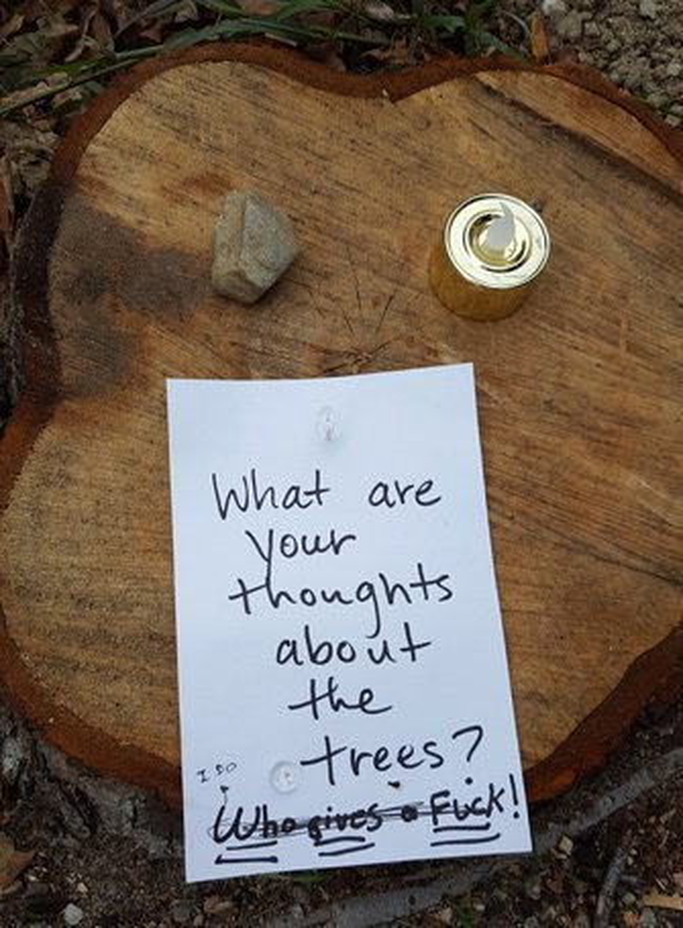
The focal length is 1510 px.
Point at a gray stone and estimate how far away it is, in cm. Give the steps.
Position in the image: (249, 247)
Opposite edges: (243, 302), (257, 194)
Span in the image = √((257 − 243)² + (302 − 194)²) = 109 px
True span ≈ 3.6 cm
Depth = focal length × true span / span in the image = 1510 × 3.6 / 109 = 49.9 cm
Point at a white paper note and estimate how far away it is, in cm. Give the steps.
Position in the image: (339, 627)
Opposite edges: (314, 382), (359, 863)
Span in the image = √((359 − 314)² + (863 − 382)²) = 483 px
True span ≈ 16.0 cm
Depth = focal length × true span / span in the image = 1510 × 16.0 / 483 = 50.0 cm
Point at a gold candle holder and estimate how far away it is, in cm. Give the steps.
Position in the image: (488, 255)
Opposite edges: (453, 311), (524, 202)
Span in the image = √((524 − 453)² + (311 − 202)²) = 130 px
True span ≈ 4.3 cm
Depth = focal length × true span / span in the image = 1510 × 4.3 / 130 = 49.9 cm
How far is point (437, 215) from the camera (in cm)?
51.9
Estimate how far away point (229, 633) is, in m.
0.50
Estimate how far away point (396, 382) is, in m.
0.51
